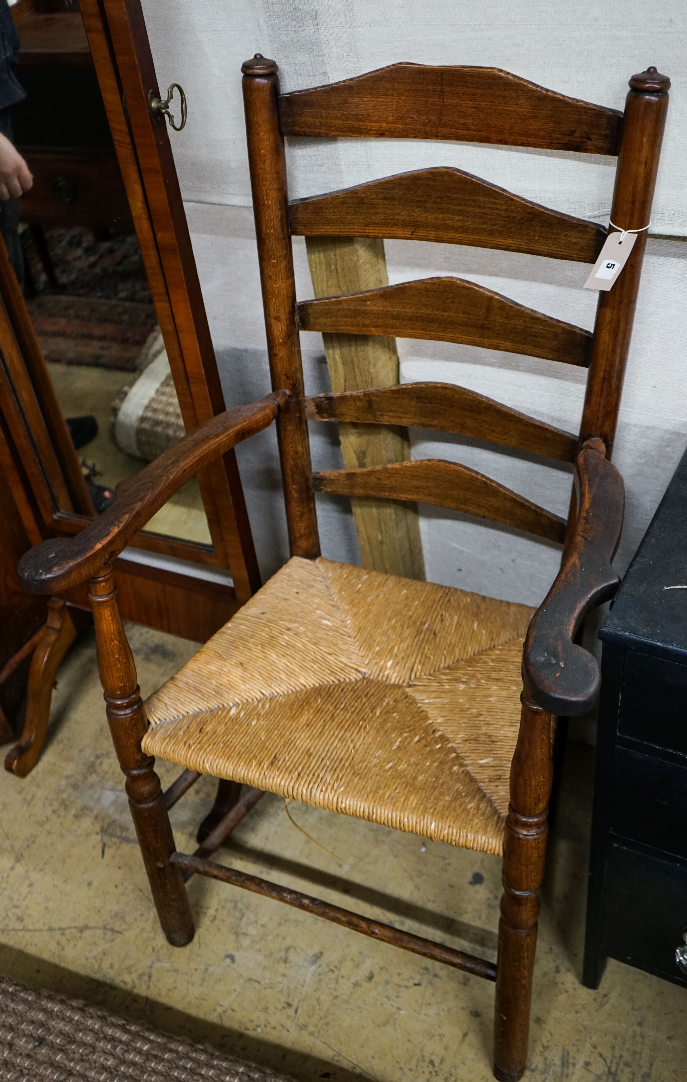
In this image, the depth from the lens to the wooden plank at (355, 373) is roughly 1.97 m.
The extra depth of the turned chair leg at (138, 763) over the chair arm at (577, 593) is 0.29 m.
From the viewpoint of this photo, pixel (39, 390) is 2.16 m away.
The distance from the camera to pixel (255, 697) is 1.79 m.
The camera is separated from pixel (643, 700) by 1.57 m.
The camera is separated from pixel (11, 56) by 1.86 m.
